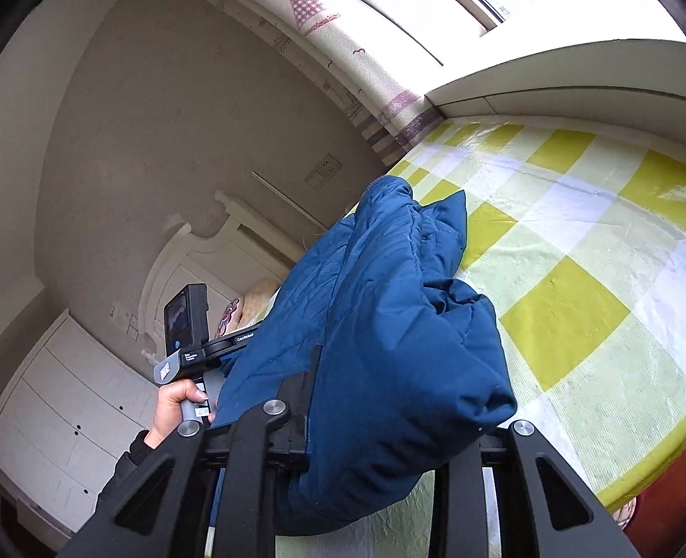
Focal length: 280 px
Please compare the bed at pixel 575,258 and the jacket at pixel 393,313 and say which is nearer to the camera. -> The jacket
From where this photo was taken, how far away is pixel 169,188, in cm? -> 120.0 centimetres
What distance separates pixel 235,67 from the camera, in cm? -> 91.6 centimetres
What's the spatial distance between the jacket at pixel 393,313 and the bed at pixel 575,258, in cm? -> 11.8 centimetres
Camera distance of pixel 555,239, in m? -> 0.131 metres
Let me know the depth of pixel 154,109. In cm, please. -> 97.7 centimetres
